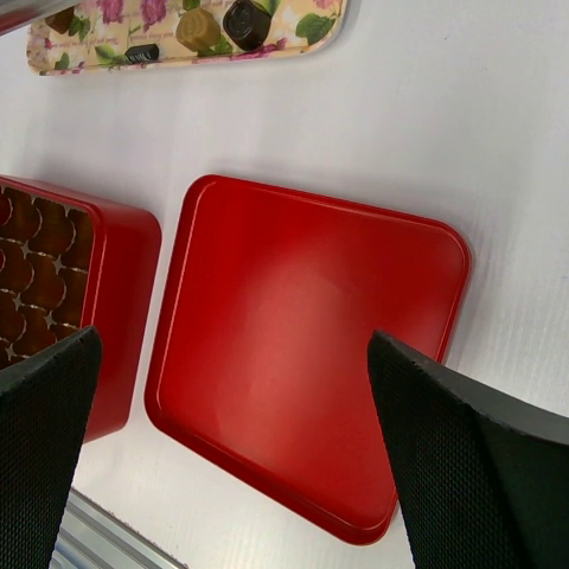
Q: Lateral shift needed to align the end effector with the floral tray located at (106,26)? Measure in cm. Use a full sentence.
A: Lining my fingers up with the floral tray takes a sideways move of 11 cm left.
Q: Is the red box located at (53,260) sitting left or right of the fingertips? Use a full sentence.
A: Horizontally, the red box located at (53,260) is offset from the gripper to the left.
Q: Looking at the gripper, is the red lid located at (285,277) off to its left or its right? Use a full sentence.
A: Relative to my fingers, the red lid located at (285,277) is on my right.
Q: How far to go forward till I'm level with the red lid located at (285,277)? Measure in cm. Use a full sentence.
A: In the gripper's forward direction, the gap from the tips to the red lid located at (285,277) measures 11 cm.
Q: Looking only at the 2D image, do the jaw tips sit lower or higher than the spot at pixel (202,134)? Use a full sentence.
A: The jaw tips are lower in the 2D image.
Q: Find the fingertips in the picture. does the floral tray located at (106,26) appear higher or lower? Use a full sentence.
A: In the picture, the floral tray located at (106,26) appears higher than the fingertips.
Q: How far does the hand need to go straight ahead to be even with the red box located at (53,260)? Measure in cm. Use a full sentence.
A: Ignoring sideways offset, the red box located at (53,260) is ahead of the fingertips along the gripper's axis by 15 cm.
